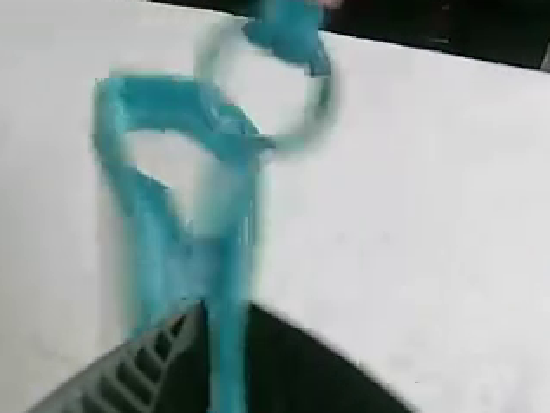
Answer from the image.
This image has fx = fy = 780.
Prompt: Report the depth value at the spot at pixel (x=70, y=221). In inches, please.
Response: around 16.9 in

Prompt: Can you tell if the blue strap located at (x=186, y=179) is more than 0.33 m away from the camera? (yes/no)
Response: yes

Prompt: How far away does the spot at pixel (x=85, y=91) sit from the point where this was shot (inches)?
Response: around 19.6 in

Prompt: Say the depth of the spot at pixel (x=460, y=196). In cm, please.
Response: around 47.4 cm

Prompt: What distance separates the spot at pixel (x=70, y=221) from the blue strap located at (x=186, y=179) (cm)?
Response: around 7.2 cm

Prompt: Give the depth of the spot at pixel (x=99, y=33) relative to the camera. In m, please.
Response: around 0.537 m

